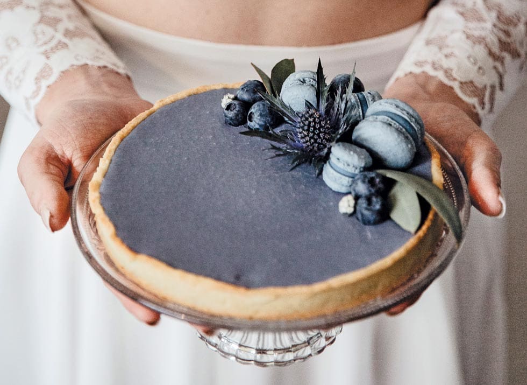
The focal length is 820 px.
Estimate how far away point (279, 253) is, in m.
0.47
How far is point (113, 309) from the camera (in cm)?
60.7
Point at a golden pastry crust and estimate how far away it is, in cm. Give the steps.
Position in the image: (261, 296)
Edges: (102, 239), (406, 280)
Apparent span = √((406 - 102)² + (280 - 239)²) = 307 px
Real span ≈ 17.4 cm
Depth = focal length × real span / apparent span = 820 × 17.4 / 307 = 46.5 cm
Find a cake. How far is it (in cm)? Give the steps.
Position in the image: (242, 218)
Edges: (94, 175), (414, 272)
Apparent span = √((414 - 94)² + (272 - 175)²) = 334 px
Real span ≈ 19.8 cm
Depth = focal length × real span / apparent span = 820 × 19.8 / 334 = 48.6 cm
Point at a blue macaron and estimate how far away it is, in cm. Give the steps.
Position in the image: (390, 133)
Edges: (370, 106), (412, 161)
Apparent span = √((412 - 370)² + (161 - 106)²) = 69 px
Real span ≈ 4.3 cm
Depth = focal length × real span / apparent span = 820 × 4.3 / 69 = 51.1 cm
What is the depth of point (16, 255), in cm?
63.1
